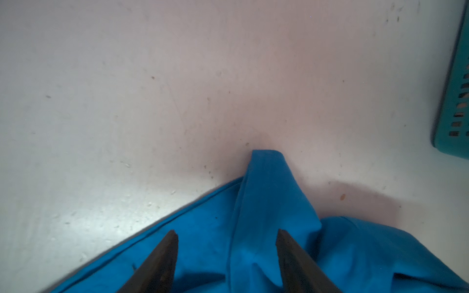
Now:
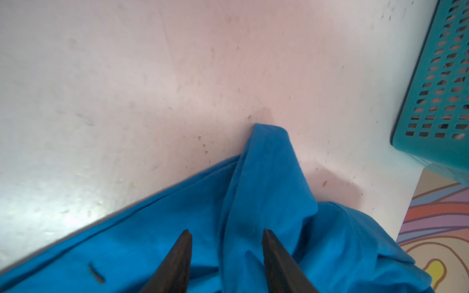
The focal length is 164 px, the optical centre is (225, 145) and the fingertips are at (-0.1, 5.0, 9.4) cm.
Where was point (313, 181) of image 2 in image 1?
[326, 195]
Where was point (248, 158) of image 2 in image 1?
[249, 181]
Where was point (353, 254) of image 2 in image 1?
[362, 272]
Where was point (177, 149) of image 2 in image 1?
[188, 177]
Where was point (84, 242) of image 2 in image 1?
[129, 248]
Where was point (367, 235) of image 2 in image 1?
[382, 251]
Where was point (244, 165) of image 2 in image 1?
[246, 187]
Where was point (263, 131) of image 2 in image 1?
[260, 156]
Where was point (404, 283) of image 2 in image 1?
out of view
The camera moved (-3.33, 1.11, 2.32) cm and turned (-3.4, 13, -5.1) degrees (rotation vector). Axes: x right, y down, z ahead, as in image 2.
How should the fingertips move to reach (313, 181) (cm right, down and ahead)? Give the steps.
Same point in image 1: (326, 195)
Lens distortion: small
Without the rotation = (326, 195) rotated by (3.4, -13, 5.1) degrees = (275, 186)
Shift in x = 275 - 313 = -38 px
Pixels from centre = 275 - 225 = 50 px
Depth = (focal length · move right - pixels from centre · move ahead) / shift = (164 · (-3.33) - 50 · 2.32) / (-38) = (-546.12 - 116) / (-38) = -662.12 / (-38) = 17.4 cm
Right of the camera ≈ 9.3 cm
Down from the camera ≈ 3.5 cm
From the fingertips = (right, down, depth) - fingertips = (9.3, 3.5, 17.4) - (-0.1, 5.0, 9.4) = (9.4, -1.5, 8.0) cm
Is that point where the fingertips would close? no
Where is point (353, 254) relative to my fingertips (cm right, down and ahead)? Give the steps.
Same point in image 1: (362, 272)
Lens distortion: small
Without the rotation = (362, 272) rotated by (3.4, -13, 5.1) degrees = (295, 250)
Shift in x = 295 - 353 = -58 px
Pixels from centre = 295 - 225 = 70 px
Depth = (focal length · move right - pixels from centre · move ahead) / shift = (164 · (-3.33) - 70 · 2.32) / (-58) = (-546.12 - 162.4) / (-58) = -708.52 / (-58) = 12.2 cm
Right of the camera ≈ 9.6 cm
Down from the camera ≈ 7.6 cm
From the fingertips = (right, down, depth) - fingertips = (9.6, 7.6, 12.2) - (-0.1, 5.0, 9.4) = (9.7, 2.6, 2.8) cm
Is that point where the fingertips would close? no
